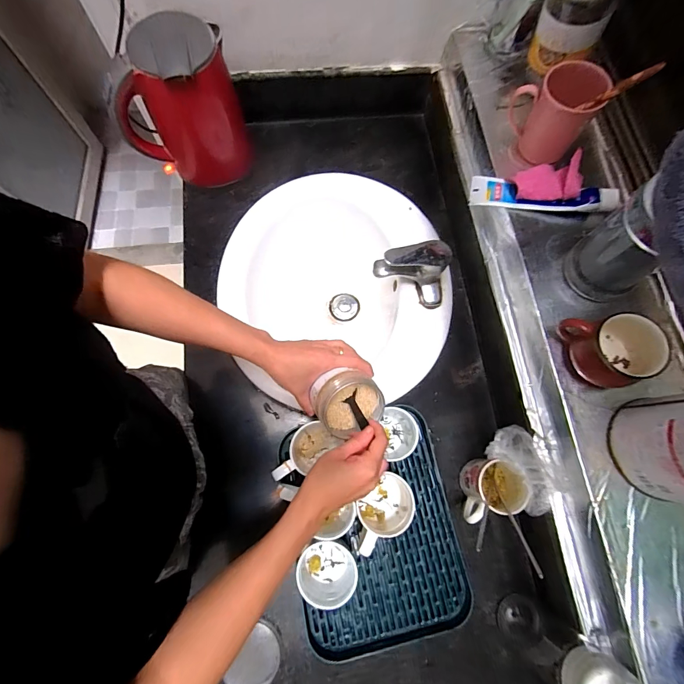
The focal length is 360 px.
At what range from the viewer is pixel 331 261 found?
788 millimetres

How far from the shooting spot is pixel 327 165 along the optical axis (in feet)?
2.464

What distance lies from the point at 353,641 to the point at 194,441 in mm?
368

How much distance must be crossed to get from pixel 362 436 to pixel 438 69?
728mm

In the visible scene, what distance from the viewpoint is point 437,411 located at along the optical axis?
0.632 metres

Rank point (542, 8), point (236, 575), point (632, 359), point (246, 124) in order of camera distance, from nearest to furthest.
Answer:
point (236, 575)
point (632, 359)
point (542, 8)
point (246, 124)

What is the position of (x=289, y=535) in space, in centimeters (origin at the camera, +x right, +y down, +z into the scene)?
(-5.2, 19.1, 35.5)

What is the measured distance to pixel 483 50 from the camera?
64.9 cm

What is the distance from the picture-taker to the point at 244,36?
634mm

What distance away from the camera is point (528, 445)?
0.500 meters

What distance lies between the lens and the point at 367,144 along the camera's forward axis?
0.772 m

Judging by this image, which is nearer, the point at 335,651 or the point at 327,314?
the point at 335,651

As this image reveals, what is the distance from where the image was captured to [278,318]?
0.766 meters

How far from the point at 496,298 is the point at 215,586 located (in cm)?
54.0

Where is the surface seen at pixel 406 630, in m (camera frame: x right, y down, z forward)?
(0.093, 0.417, 0.520)

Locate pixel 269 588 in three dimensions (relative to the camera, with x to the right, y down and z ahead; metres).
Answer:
(-0.068, 0.231, 0.338)

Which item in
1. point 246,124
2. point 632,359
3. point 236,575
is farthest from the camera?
point 246,124

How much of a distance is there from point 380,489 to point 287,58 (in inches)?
31.01

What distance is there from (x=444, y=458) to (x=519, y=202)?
0.432 meters

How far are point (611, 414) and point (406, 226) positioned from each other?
18.94 inches

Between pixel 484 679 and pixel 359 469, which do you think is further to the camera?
pixel 484 679

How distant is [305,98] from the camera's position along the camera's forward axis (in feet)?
2.417
